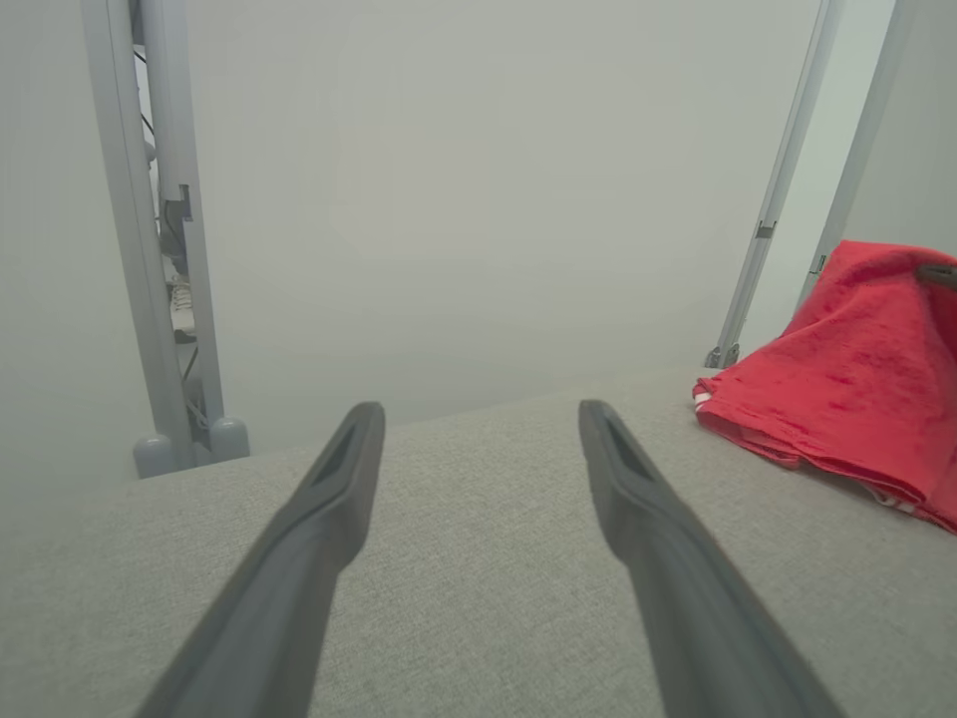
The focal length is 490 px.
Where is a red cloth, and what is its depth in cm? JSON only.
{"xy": [863, 397], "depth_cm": 35.3}
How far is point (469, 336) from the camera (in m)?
0.71
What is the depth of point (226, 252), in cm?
50.8
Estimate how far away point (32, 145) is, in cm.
38.4
